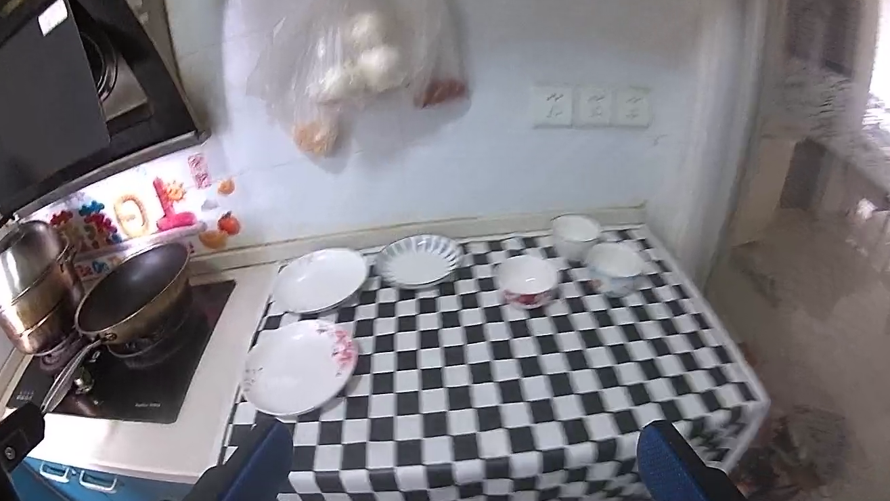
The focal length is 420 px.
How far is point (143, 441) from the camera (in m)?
0.546
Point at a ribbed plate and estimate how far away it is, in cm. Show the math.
Location: (419, 260)
Edges: (377, 271), (461, 252)
Size in the image = sqrt((461 - 377)**2 + (271 - 252)**2) = 86 px
Physical size ~ 18.1 cm
Depth = focal length * physical size / size in the image = 420 * 18.1 / 86 = 88.4 cm
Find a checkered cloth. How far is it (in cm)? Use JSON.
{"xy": [521, 378], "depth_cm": 63.0}
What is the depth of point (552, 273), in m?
0.766
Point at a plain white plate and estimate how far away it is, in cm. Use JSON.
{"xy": [321, 280], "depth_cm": 85.6}
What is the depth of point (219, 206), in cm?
83.1
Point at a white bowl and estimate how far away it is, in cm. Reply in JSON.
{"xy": [576, 236], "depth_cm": 87.0}
